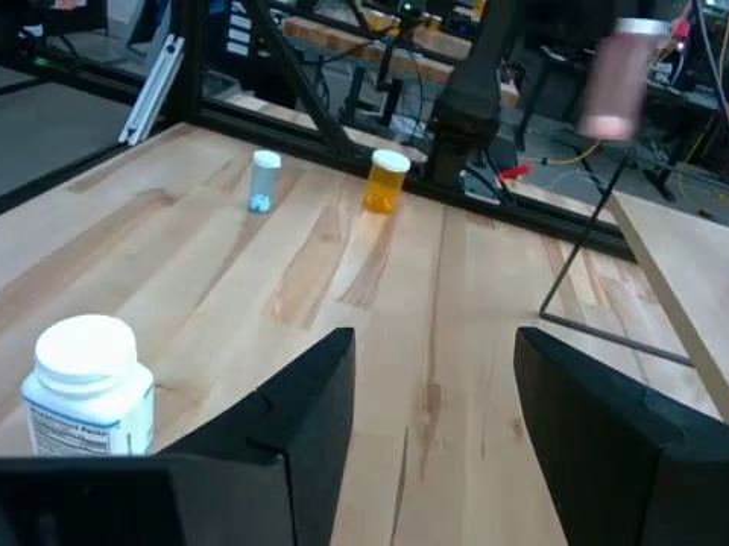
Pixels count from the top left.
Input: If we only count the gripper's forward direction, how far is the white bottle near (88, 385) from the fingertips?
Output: 9 centimeters
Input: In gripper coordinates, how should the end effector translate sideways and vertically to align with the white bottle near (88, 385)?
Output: 15 centimeters left, 7 centimeters down
